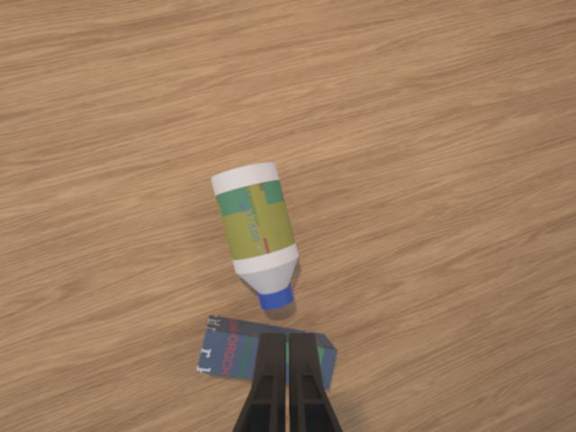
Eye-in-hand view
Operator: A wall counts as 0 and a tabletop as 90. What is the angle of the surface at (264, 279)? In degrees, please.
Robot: 52°
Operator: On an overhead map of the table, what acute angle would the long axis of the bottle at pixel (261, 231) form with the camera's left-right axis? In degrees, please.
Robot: 75°
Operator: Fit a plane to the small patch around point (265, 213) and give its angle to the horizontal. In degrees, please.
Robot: 12°
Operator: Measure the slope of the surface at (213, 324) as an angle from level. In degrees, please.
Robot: 90°
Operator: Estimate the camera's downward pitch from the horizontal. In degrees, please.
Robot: 80°
